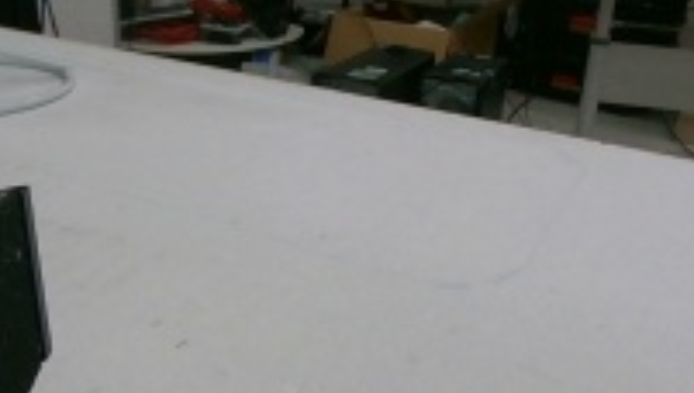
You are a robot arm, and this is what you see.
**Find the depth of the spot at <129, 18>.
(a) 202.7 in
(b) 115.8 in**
(b)

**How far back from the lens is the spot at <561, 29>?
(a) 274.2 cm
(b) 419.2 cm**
(a)

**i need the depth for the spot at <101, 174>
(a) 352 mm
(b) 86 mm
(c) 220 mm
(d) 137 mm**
(a)

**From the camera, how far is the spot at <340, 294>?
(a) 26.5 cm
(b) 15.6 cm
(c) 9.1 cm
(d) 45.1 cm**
(a)

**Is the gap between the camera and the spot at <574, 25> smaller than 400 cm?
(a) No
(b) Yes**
(b)

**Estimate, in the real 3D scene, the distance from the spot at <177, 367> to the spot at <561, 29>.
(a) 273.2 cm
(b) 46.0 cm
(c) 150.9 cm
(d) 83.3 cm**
(a)

